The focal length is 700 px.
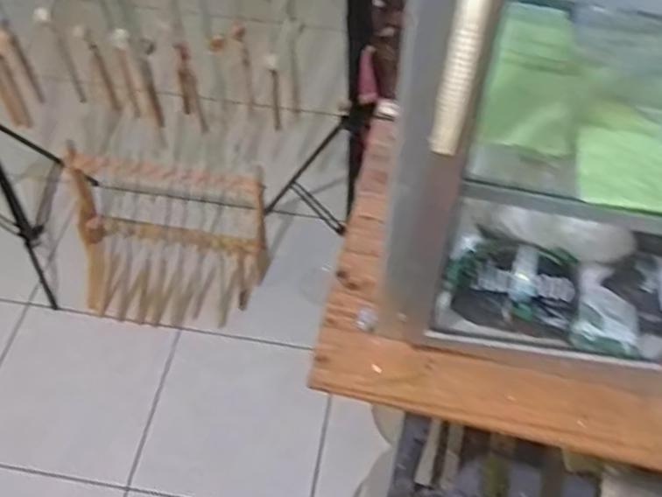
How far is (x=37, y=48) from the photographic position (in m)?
1.970

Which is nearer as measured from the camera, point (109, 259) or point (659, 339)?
point (659, 339)

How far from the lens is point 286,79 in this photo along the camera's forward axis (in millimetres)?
1377

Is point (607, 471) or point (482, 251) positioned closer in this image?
point (482, 251)

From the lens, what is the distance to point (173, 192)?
1638 millimetres

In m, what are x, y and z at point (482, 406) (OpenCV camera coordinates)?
(0.164, 0.170, 0.756)

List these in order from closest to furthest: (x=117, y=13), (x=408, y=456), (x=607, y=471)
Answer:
(x=408, y=456) < (x=607, y=471) < (x=117, y=13)

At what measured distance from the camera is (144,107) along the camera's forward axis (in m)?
1.474

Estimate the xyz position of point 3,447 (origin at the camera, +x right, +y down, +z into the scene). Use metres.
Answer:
(-0.731, 0.445, 1.567)

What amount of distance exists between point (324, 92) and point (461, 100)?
1645 millimetres

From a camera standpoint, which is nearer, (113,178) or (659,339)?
(659,339)

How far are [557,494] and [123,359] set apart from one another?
101.1 centimetres

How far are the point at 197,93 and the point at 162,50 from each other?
0.438 feet

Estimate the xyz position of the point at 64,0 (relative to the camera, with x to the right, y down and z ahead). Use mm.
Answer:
(-465, -433, 1222)

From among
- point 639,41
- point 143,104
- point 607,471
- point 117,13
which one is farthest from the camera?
point 143,104

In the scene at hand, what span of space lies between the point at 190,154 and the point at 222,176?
12.2 cm

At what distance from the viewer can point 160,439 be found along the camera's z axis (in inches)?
61.54

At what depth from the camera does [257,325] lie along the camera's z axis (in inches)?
66.90

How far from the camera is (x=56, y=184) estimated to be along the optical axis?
5.860 feet

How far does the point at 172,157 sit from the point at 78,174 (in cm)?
21.1

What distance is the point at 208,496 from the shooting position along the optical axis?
1489mm

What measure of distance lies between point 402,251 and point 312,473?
0.963 metres

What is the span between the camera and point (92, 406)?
5.279 feet
